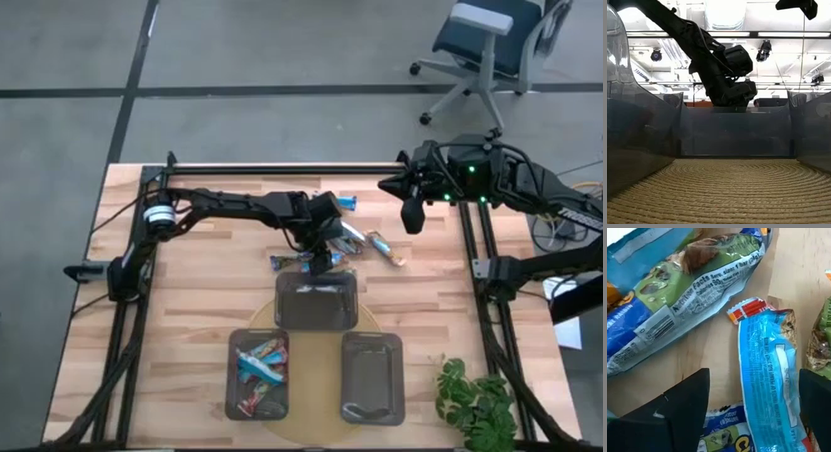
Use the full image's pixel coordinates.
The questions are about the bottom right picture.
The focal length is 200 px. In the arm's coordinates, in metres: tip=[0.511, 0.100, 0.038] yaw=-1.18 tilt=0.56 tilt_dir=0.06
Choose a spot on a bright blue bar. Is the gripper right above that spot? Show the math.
Bright blue bar: pixel (767, 368)
Where the gripper would land: (754, 377)
Error right in the image ~ 0.005 m
Error up in the image ~ 0.004 m
Image right, in the arm's axes = (cos(yaw), sin(yaw)) = (cos(-1.18), sin(-1.18)) = (0.381, -0.925)
Image up, in the arm's axes = (-sin(yaw), cos(yaw)) = (0.925, 0.381)
Move = error right * image right + error up * image up = 0.005 * (0.381, -0.925) + 0.004 * (0.925, 0.381) = (0.006, -0.003) m
Target = tip + move = (0.511, 0.100) + (0.006, -0.003) = (0.517, 0.097) m
Length of the move = sqrt(0.006**2 + (-0.003)**2) = 0.007 m
Lined up (within 0.02 m)? 0.007 < 0.02, so yes
